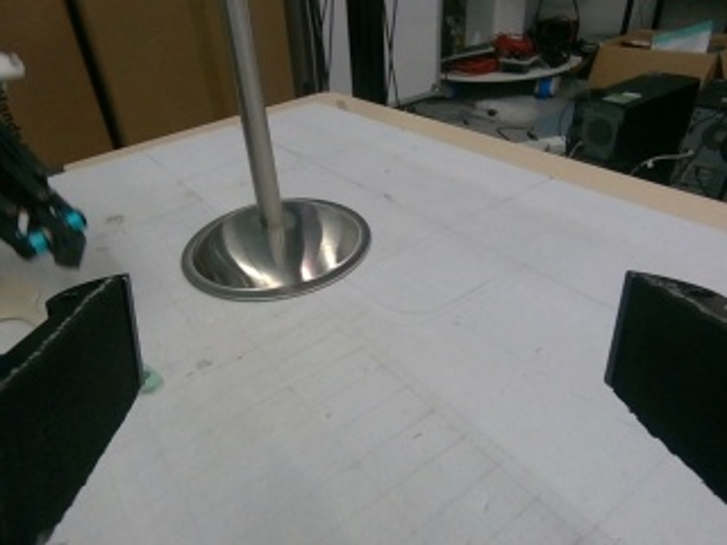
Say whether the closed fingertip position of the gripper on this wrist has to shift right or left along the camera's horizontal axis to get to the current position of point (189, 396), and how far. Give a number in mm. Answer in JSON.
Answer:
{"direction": "left", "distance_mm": 92}

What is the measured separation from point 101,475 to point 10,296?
21.3cm

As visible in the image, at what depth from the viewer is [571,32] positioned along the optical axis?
9.442 feet

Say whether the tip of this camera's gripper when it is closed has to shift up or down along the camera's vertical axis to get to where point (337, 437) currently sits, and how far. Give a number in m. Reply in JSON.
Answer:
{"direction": "down", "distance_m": 0.068}

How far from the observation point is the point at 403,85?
275.6 cm

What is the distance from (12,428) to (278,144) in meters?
0.56

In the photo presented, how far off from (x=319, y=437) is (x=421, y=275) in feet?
0.46

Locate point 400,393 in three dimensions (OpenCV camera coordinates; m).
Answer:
(0.018, 0.061, 0.250)

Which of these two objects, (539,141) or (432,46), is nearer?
(539,141)

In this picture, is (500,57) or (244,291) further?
(500,57)

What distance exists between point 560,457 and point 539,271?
0.14 m

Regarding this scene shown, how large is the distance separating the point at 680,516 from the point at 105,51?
5.929 feet

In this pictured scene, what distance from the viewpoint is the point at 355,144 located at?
21.86 inches

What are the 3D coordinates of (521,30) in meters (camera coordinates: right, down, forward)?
(0.926, -1.432, 3.004)

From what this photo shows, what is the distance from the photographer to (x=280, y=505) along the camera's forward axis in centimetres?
20.2

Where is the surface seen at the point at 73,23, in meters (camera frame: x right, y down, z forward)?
(-0.923, -0.795, 1.486)

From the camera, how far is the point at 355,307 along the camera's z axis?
0.31 meters

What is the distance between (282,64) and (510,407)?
1.68 meters

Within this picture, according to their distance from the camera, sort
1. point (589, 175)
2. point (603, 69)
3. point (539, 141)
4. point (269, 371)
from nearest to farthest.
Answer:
point (269, 371)
point (589, 175)
point (539, 141)
point (603, 69)

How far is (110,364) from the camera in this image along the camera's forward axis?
0.243 ft

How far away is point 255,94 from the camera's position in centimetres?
31.1

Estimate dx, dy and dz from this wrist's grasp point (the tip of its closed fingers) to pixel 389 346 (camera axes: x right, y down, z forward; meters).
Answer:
(0.016, 0.033, 0.167)

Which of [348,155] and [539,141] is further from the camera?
[539,141]

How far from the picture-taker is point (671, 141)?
160.9 centimetres

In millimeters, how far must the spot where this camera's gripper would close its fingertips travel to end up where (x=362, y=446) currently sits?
133

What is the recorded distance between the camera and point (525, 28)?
3017 millimetres

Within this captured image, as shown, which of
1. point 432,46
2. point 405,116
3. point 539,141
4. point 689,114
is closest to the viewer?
point 405,116
